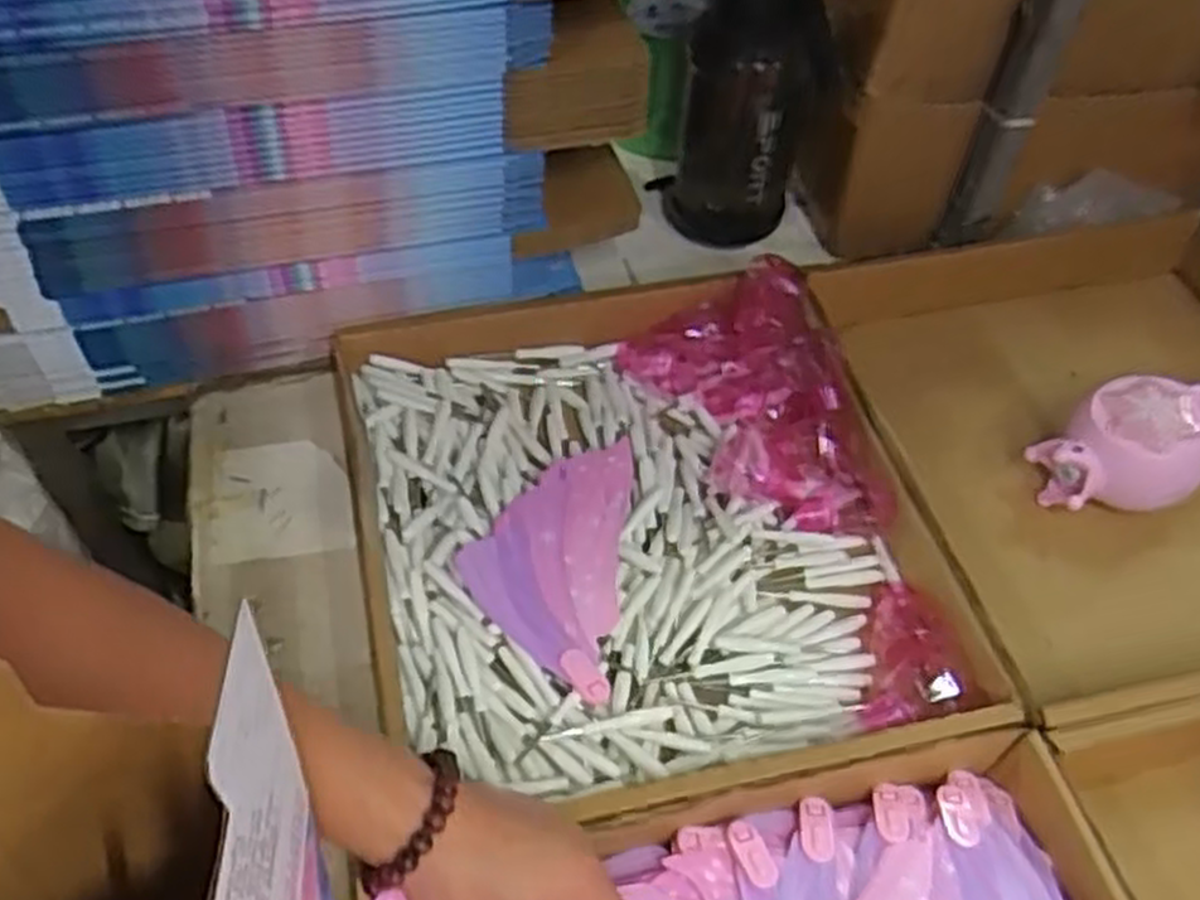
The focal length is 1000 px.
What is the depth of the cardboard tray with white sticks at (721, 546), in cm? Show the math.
Endpoints: (380, 705), (971, 606)
True span ≈ 38.7 cm
Span in pixels = √((971 - 380)² + (705 - 606)²) = 599 px
Distance from the camera = focal length × true span / span in pixels = 1000 × 38.7 / 599 = 64.6 cm
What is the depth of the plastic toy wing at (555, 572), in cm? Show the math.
Endpoints: (621, 439), (589, 705)
True span ≈ 17.1 cm
Span in pixels = √((621 - 589)² + (705 - 439)²) = 268 px
Distance from the camera = focal length × true span / span in pixels = 1000 × 17.1 / 268 = 63.8 cm
